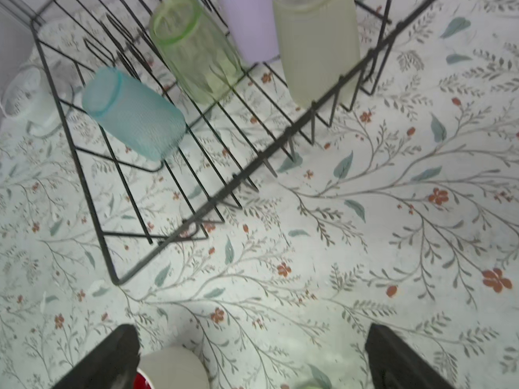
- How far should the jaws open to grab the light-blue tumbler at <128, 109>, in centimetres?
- About 6.4 centimetres
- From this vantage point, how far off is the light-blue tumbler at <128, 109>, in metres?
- About 0.280 metres
